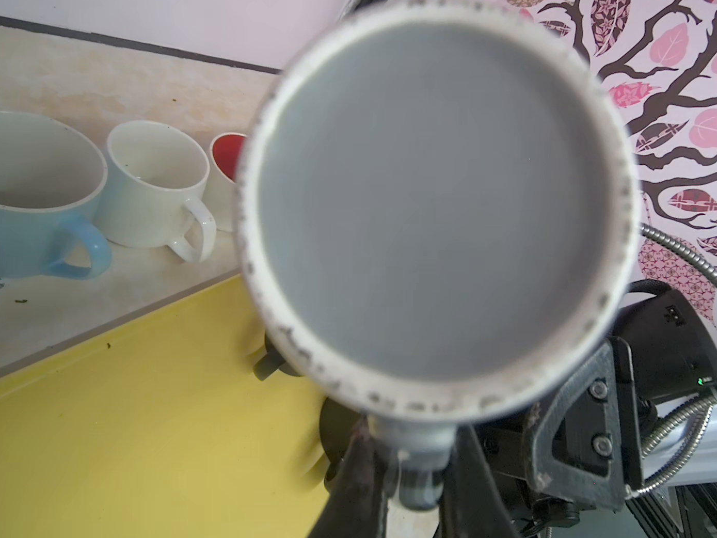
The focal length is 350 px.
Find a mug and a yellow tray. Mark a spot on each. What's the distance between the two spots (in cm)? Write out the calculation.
Mug: at (15, 170), depth ≈ 26.6 cm
Yellow tray: at (136, 441), depth ≈ 26.9 cm
Gap in the image plane ≈ 21.7 cm
Depth gap = 26.9 − 26.6 = 0.3 cm
Total distance = √(gap in the image plane² + depth gap²) = √(21.7² + 0.3²) = 21.7 cm
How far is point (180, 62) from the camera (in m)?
0.533
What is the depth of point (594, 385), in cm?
15.7
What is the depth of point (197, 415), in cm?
30.4
